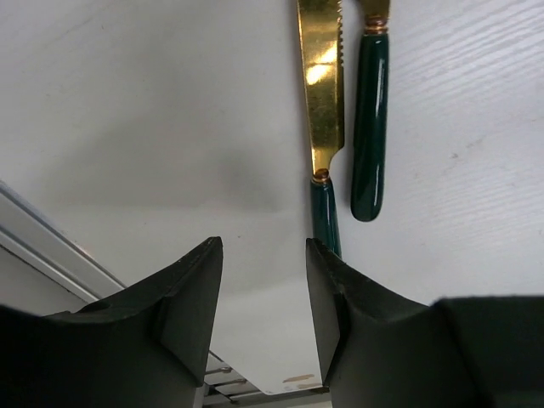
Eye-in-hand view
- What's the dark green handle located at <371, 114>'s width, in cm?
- 1.2 cm.
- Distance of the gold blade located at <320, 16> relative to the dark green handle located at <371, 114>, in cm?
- 3.8 cm.
